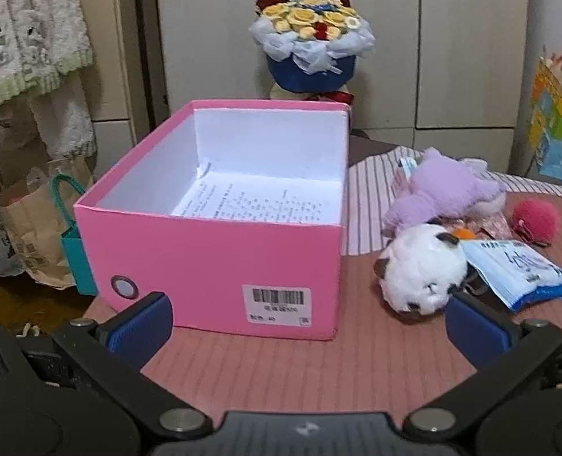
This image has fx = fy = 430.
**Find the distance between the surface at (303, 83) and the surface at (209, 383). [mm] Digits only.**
725

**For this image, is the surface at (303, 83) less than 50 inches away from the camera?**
yep

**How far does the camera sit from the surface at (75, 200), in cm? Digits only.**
116.4

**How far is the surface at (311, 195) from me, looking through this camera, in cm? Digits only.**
52.9

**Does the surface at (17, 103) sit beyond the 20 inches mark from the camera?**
yep

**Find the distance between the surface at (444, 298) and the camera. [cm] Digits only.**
31.8

